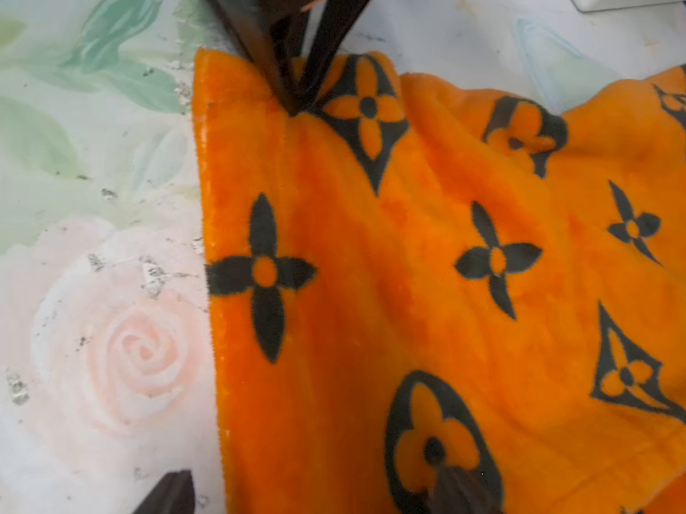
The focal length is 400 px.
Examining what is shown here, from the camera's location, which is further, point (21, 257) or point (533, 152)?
point (533, 152)

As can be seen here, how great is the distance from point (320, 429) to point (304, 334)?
0.110 feet

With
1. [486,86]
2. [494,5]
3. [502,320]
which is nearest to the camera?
[502,320]

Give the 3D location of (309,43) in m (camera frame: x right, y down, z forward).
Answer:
(-0.017, -0.095, 0.191)

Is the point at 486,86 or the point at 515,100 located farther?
the point at 486,86

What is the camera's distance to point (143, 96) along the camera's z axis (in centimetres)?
17.3

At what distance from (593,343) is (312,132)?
176 millimetres

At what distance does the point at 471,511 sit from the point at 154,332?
0.386 feet

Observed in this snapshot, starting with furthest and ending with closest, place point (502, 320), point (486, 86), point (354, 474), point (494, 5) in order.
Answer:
point (494, 5)
point (486, 86)
point (502, 320)
point (354, 474)

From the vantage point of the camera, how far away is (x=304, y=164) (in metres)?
0.183

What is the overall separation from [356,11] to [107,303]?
0.462 ft

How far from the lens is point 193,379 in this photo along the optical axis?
0.146m

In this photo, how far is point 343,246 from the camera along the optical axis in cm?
17.5

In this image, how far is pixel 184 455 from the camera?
13.7 cm

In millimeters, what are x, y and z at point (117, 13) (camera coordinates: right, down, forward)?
(-108, -108, 180)

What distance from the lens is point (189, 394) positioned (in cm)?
14.4

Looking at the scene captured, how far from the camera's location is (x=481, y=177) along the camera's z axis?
216 millimetres

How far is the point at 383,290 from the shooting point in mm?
177

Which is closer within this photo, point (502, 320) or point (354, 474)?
point (354, 474)

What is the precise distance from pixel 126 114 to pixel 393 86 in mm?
128

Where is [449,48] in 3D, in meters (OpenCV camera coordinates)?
(0.069, -0.129, 0.274)

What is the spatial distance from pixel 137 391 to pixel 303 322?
66 mm

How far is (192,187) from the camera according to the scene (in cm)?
16.9
